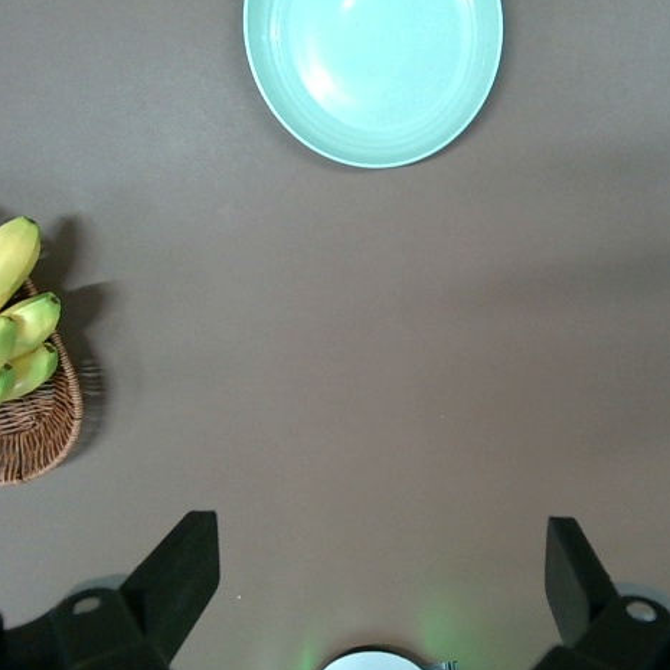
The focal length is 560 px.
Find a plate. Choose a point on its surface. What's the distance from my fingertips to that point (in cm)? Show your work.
Where the fingertips would meet: pixel (383, 547), depth ≈ 16.4 cm
Plate: pixel (376, 74), depth ≈ 45.5 cm
Forward = object depth − fingertip depth = 45.5 − 16.4 = 29.1 cm
Right of the fingertips ≈ -2.3 cm
Down from the fingertips ≈ -27.6 cm
Distance = √(forward² + right² + down²) = √(29.1² + (-2.3)² + (-27.6)²) = 40.2 cm
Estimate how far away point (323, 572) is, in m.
0.629
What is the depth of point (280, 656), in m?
0.670
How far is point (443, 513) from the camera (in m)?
0.606
